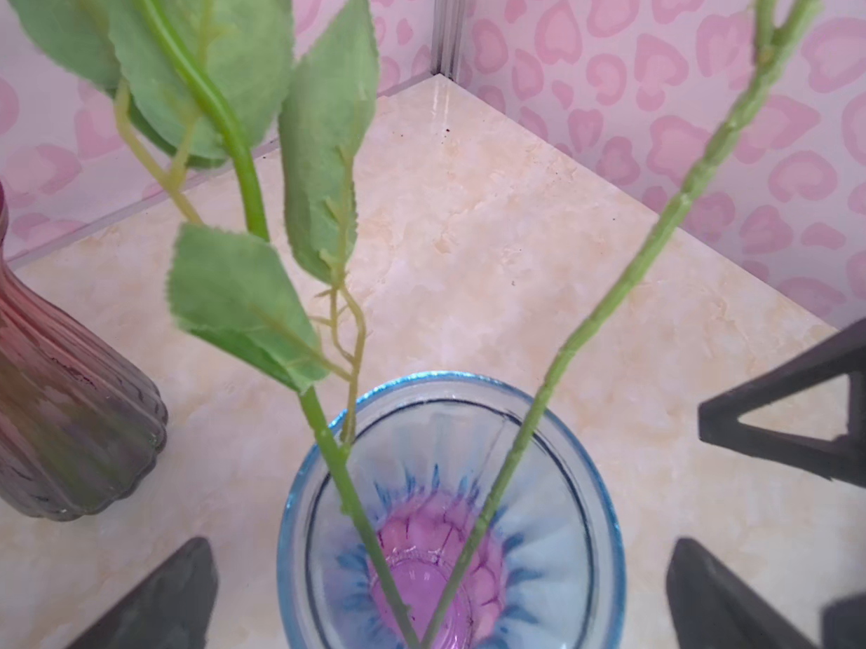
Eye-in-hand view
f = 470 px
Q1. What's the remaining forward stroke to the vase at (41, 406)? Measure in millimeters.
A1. 148 millimeters

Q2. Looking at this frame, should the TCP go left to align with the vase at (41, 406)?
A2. yep

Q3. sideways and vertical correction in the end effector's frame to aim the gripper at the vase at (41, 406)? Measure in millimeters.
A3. left 215 millimeters and down 79 millimeters

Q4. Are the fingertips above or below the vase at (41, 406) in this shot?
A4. below

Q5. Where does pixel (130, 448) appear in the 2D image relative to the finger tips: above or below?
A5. above

